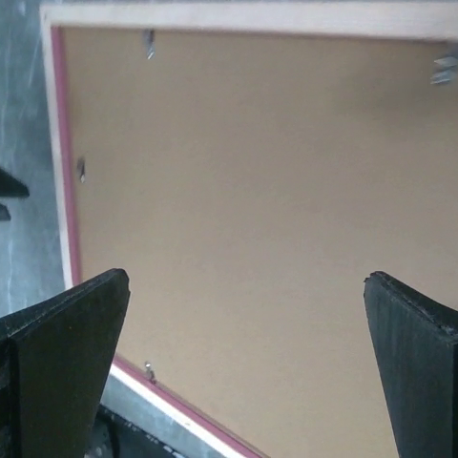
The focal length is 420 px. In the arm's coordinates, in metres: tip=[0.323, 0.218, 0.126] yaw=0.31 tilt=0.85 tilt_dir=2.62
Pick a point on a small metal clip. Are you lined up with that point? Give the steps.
Small metal clip: pixel (149, 367)
Spot straight below the gripper: (372, 216)
Gap right in the image ~ -0.203 m
Gap up in the image ~ -0.177 m
Image right, in the arm's axes = (cos(yaw), sin(yaw)) = (cos(0.31), sin(0.31)) = (0.952, 0.305)
Image up, in the arm's axes = (-sin(yaw), cos(yaw)) = (-0.305, 0.952)
Move = gap right * image right + gap up * image up = -0.203 * (0.952, 0.305) + (-0.177) * (-0.305, 0.952) = (-0.139, -0.230) m
Goal = tip + move = (0.323, 0.218) + (-0.139, -0.230) = (0.184, -0.012) m
Distance to move = sqrt((-0.139)**2 + (-0.230)**2) = 0.269 m
Lined up (within 0.02 m)? 0.269 >= 0.02, so no
